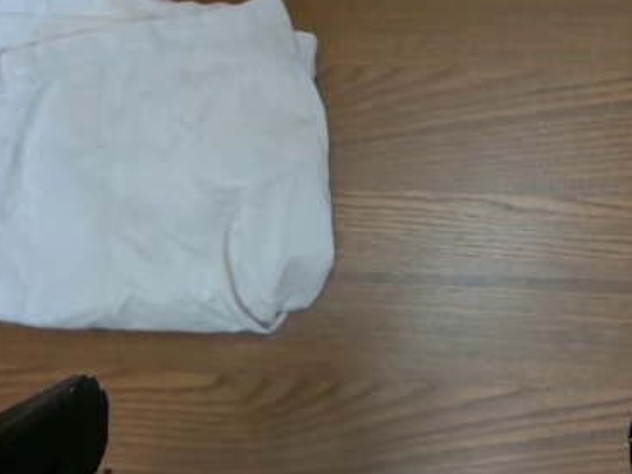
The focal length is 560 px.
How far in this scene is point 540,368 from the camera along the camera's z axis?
0.453 meters

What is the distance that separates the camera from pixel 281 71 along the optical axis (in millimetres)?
442

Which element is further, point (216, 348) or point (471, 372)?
point (216, 348)

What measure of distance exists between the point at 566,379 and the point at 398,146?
0.809ft

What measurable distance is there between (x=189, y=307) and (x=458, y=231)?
0.759 feet

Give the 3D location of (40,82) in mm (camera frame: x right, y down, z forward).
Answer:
(-210, -119, 444)

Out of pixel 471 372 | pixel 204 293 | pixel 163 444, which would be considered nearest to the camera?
pixel 204 293

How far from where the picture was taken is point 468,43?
0.504 m

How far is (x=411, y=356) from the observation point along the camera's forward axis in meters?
0.471

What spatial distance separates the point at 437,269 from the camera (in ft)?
1.567

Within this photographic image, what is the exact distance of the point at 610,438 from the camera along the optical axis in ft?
1.433

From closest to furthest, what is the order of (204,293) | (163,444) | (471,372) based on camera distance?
(204,293)
(471,372)
(163,444)

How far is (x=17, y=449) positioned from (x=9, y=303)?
1.333ft

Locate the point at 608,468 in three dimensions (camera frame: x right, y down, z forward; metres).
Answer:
(0.238, 0.188, 0.434)

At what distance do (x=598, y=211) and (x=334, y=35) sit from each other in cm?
29.2

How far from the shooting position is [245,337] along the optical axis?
494mm

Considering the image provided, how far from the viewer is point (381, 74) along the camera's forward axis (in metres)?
0.512

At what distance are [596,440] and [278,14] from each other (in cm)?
43.2

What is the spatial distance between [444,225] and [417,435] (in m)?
0.179

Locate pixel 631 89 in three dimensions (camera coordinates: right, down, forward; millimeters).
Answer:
(288, -135, 475)

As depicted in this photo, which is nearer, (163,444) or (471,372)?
(471,372)

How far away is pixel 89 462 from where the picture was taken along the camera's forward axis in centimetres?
9.7
